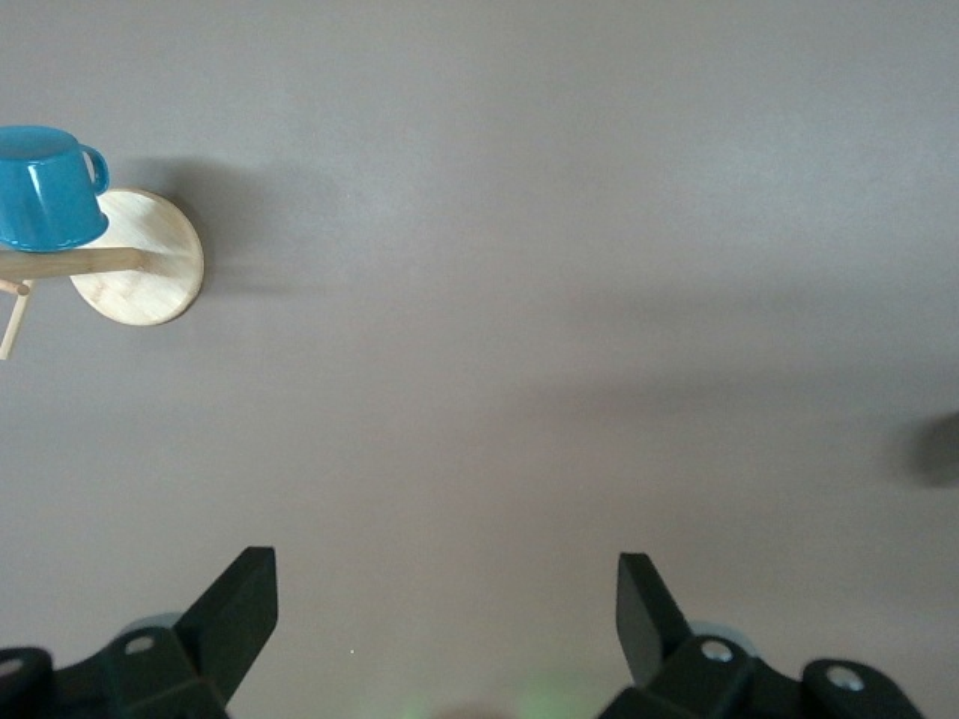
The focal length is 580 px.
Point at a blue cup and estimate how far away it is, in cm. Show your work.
Pixel: (51, 213)
Edge pixels: (54, 129), (54, 250)
Span in pixels = 250 − 129 = 121 px
True span ≈ 8.7 cm
Distance from the camera = focal length × true span / span in pixels = 580 × 8.7 / 121 = 41.7 cm
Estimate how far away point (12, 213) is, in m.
0.406
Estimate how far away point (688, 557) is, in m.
0.637
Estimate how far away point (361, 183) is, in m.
0.550
